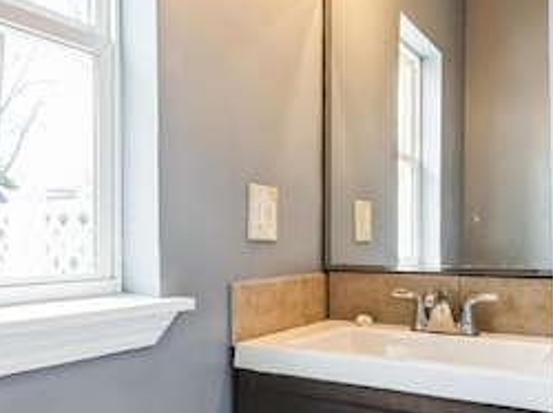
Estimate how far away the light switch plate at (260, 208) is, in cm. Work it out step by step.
Edge pixels: (263, 184), (261, 242)
Physical size: about 14.6 cm
Apparent size = sqrt((263 - 261)^2 + (242 - 184)^2) = 58 px
Focal length: about 610 px
Depth = focal length * physical size / apparent size = 610 * 14.6 / 58 = 153.6 cm
